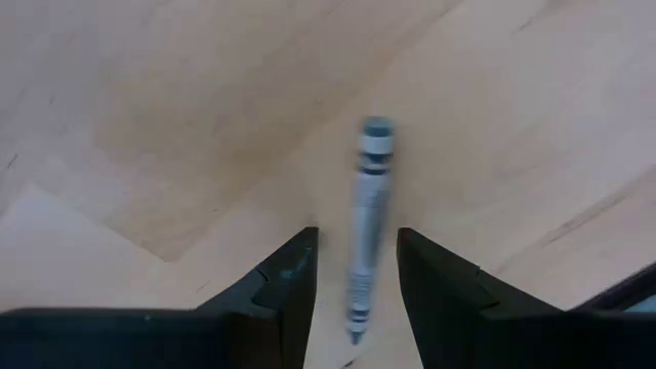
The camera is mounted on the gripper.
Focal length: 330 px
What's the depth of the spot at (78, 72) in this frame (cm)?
7.5 cm.
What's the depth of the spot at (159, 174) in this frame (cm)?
9.0 cm.
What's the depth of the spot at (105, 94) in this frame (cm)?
7.8 cm.
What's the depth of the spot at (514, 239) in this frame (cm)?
11.8 cm.
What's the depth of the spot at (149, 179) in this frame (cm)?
9.0 cm.
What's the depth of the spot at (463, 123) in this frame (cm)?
9.3 cm.
